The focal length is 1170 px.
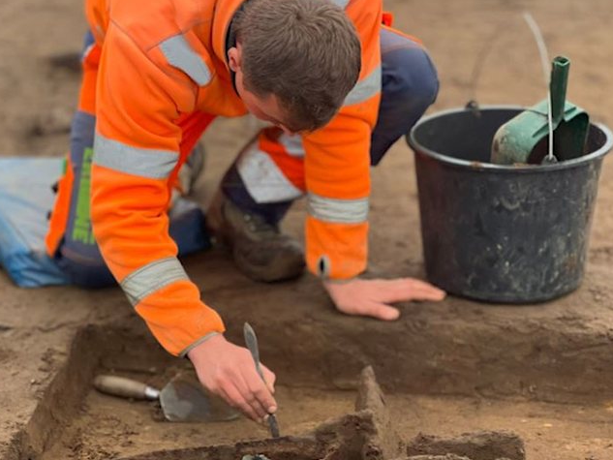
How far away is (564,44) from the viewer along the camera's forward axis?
5874 mm

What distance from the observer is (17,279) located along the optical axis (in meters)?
3.68

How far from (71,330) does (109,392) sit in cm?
21

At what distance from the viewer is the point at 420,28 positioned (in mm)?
6242

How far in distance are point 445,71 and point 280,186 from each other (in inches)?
86.6

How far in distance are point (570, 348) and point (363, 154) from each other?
2.60 ft

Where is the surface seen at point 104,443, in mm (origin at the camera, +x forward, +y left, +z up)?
(3182, 553, -582)

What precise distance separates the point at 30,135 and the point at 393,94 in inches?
89.1

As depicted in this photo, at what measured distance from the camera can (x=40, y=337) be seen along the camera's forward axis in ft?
11.0

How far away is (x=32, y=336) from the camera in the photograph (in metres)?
3.37

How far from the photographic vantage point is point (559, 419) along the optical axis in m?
3.23

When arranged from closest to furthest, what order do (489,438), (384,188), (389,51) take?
(489,438) < (389,51) < (384,188)

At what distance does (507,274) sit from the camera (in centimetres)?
333

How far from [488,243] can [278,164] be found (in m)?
0.68

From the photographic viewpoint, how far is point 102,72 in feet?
9.58

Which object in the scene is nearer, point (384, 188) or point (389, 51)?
point (389, 51)

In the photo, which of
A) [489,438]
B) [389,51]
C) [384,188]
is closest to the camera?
[489,438]

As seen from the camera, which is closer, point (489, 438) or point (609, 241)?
point (489, 438)

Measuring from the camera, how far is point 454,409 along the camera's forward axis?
10.9 feet

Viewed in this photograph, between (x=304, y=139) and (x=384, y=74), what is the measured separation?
33 cm

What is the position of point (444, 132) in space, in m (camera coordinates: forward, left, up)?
(3.57, -0.42, 0.30)

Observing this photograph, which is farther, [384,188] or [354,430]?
[384,188]

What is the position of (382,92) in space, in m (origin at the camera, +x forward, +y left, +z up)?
(3.32, -0.21, 0.39)
